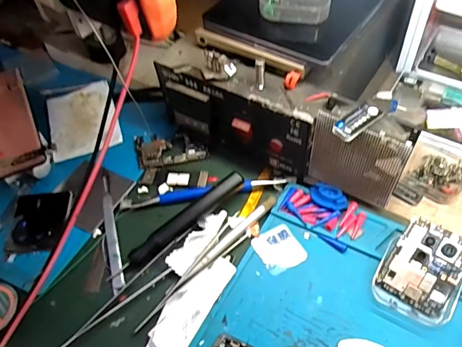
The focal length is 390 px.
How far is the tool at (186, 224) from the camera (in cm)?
35.2
